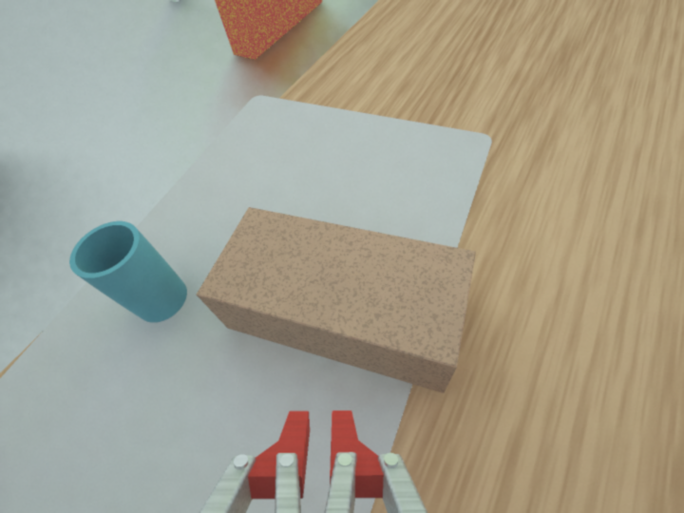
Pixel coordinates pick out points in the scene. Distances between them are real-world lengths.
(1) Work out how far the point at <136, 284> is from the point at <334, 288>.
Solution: roughly 13 cm
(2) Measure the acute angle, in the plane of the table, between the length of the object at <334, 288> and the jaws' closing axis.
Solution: roughly 19°
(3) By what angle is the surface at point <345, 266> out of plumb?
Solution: roughly 90°
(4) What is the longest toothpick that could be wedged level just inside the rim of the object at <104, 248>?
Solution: roughly 4 cm
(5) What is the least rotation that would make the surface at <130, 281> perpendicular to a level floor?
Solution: roughly 1°
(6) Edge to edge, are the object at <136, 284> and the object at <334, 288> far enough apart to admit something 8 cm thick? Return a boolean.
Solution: false
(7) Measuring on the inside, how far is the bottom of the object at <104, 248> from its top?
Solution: roughly 7 cm
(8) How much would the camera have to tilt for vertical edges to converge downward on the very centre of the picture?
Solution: roughly 34°
